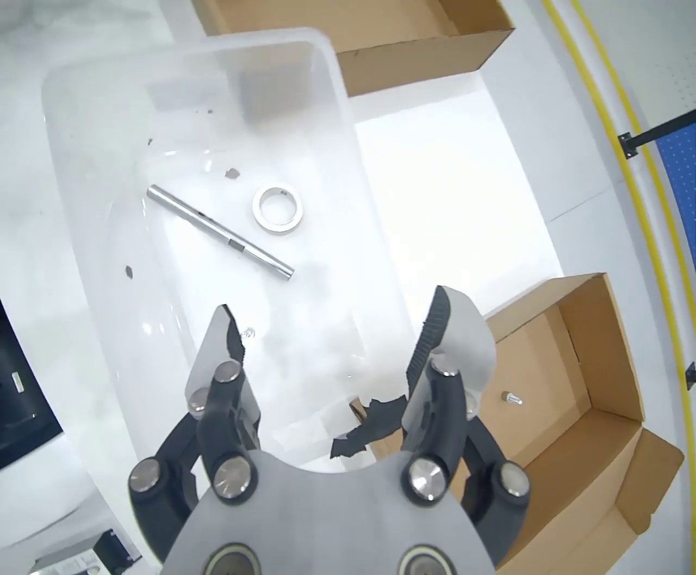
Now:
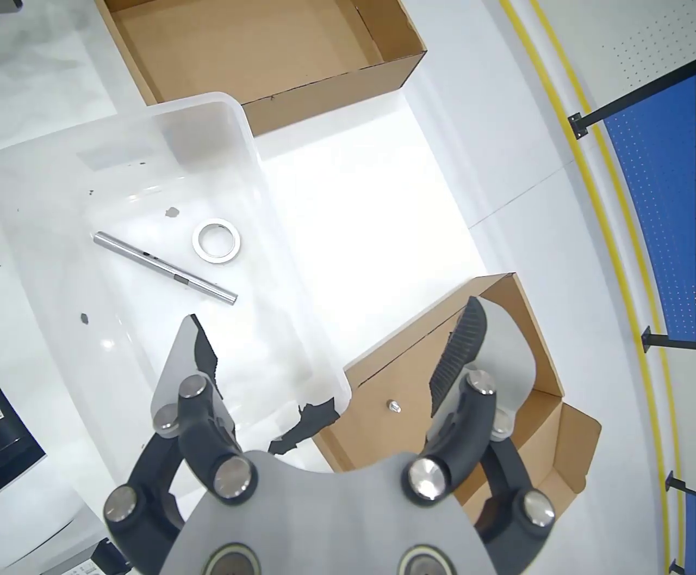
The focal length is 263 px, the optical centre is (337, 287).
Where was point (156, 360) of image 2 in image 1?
[197, 338]
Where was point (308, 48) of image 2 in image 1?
[383, 21]
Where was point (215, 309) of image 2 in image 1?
[269, 282]
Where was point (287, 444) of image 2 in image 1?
[354, 444]
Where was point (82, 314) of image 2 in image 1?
[127, 268]
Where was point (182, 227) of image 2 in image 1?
[242, 190]
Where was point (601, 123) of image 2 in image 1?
[652, 144]
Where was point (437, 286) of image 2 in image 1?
[507, 286]
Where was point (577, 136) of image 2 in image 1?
[627, 156]
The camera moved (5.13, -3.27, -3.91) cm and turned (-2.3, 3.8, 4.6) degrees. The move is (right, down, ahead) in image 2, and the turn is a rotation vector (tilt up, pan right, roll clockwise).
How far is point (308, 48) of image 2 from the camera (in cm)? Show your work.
Same point in image 1: (383, 21)
Lens distortion: too large to triangulate
Depth ≈ 33.8 cm
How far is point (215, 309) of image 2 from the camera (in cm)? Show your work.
Same point in image 1: (269, 282)
Lens distortion: small
With the camera's turn undone = (269, 282) rotated by (2.3, -3.8, -4.6) degrees = (249, 278)
Shift in x = 249 - 215 = 34 px
Pixels from centre = 249 - 337 = -88 px
Depth = (focal length · move right - pixels from centre · move ahead) / shift = (263 · 5.13 - (-88) · (-3.91)) / 34 = (1349.19 - 344.08) / 34 = 1005.11 / 34 = 29.6 cm
